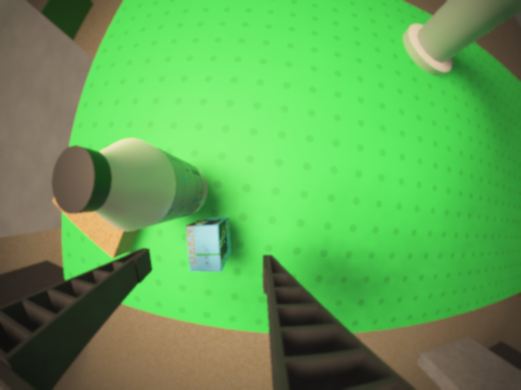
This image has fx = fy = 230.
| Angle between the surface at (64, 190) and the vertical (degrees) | 90 |
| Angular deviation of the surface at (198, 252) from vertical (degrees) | 90 |
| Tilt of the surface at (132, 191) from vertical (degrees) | 27 |
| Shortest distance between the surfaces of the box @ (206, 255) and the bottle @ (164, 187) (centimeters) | 1.0 |
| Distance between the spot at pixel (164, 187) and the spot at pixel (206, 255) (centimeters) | 6.9 |
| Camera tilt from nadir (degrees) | 1 |
